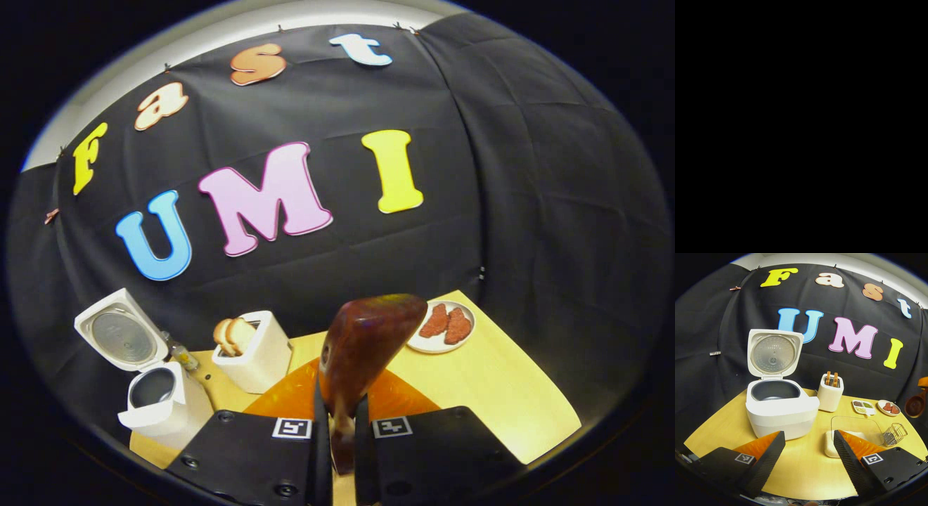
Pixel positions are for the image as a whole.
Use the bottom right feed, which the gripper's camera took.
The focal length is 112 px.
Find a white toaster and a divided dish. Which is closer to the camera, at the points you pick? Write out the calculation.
White toaster: at (830, 395), depth ≈ 54.8 cm
Divided dish: at (863, 407), depth ≈ 66.0 cm
Depths: 54.8 < 66.0
Closer: white toaster
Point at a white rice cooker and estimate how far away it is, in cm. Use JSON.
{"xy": [779, 409], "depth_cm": 28.3}
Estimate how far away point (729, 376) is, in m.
0.82
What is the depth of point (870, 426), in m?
0.50
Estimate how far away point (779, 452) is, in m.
0.11
